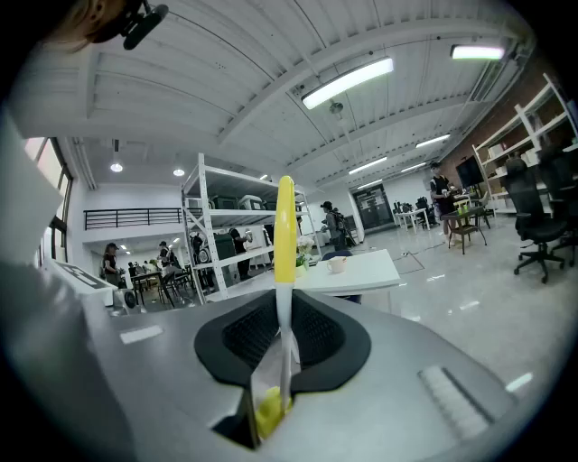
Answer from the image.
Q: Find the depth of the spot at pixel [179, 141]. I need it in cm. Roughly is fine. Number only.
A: 159
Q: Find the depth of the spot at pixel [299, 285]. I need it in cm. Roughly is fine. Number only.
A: 82
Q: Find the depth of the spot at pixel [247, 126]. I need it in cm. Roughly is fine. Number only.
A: 185
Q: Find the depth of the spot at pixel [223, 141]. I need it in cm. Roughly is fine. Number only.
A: 174
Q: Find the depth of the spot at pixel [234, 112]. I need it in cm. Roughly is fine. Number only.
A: 150
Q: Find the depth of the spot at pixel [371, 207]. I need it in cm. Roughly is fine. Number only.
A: 500
